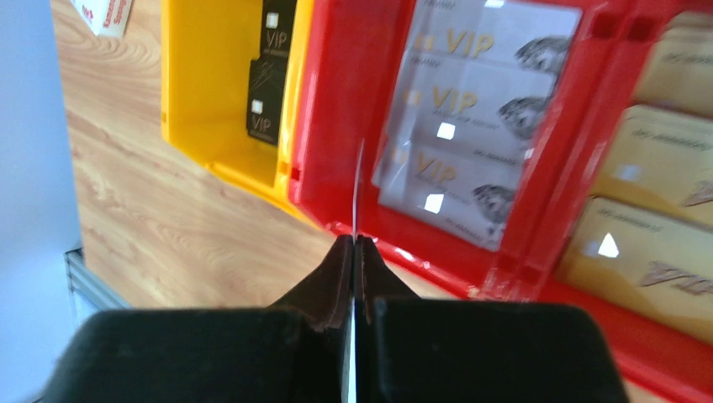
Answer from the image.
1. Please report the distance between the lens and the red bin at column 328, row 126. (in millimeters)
193
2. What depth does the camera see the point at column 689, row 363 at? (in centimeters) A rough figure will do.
16
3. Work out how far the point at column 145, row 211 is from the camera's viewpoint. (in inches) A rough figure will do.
18
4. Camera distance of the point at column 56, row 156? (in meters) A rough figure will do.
0.56
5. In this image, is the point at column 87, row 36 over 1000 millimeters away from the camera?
Nope
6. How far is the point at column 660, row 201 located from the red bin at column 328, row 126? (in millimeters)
162
